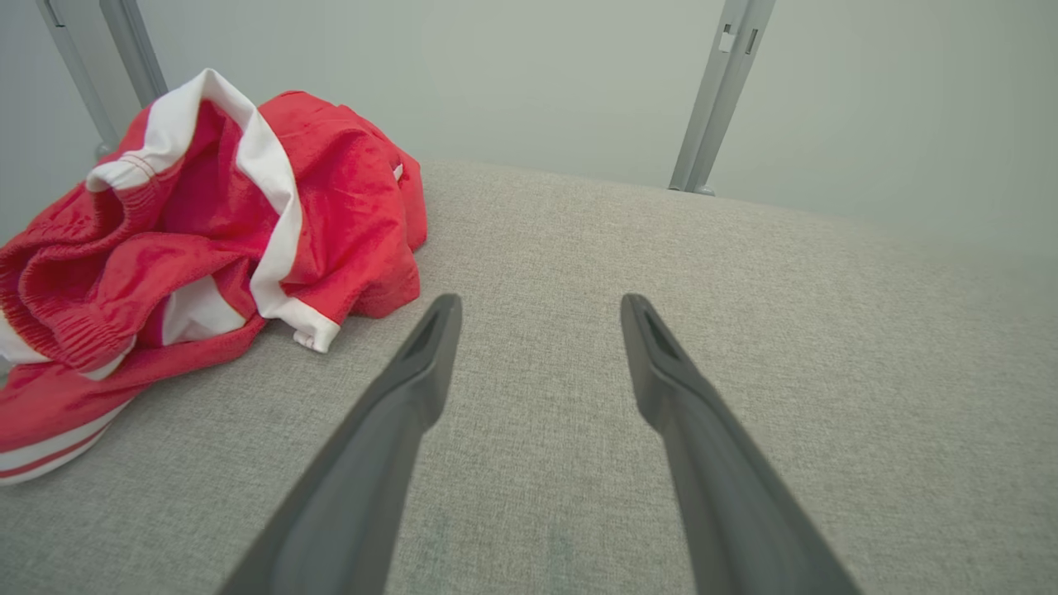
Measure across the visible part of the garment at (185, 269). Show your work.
Real span ≈ 12.0 cm
Edges: (126, 133), (225, 361)
Apparent span = √((225 − 126)² + (361 − 133)²) = 249 px
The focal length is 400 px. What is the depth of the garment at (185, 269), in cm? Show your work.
Distance from the camera = focal length × real span ÷ apparent span = 400 × 12.0 ÷ 249 = 19.3 cm
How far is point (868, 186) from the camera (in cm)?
70.4
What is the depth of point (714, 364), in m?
0.231
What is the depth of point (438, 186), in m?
0.381
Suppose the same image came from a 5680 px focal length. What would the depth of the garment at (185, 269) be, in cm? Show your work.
Distance from the camera = focal length × real span ÷ apparent span = 5680 × 12.0 ÷ 249 = 273.7 cm
